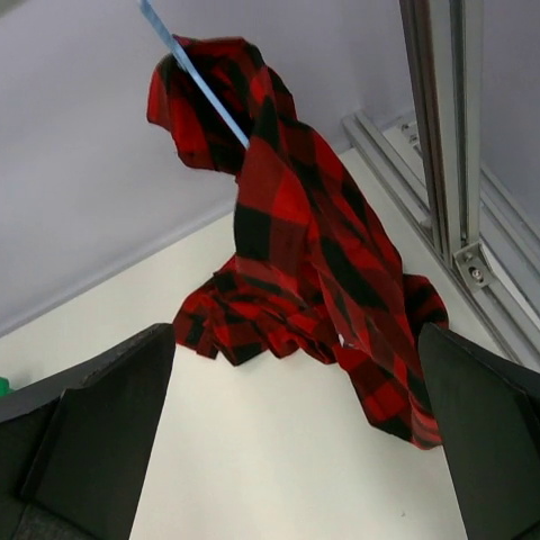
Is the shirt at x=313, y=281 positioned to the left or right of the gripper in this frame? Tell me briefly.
Measured against the claw, the shirt lies right.

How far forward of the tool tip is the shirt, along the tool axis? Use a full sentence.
Counting only the direction the gripper points, the shirt is ahead of the jaw tips by 8.4 cm.

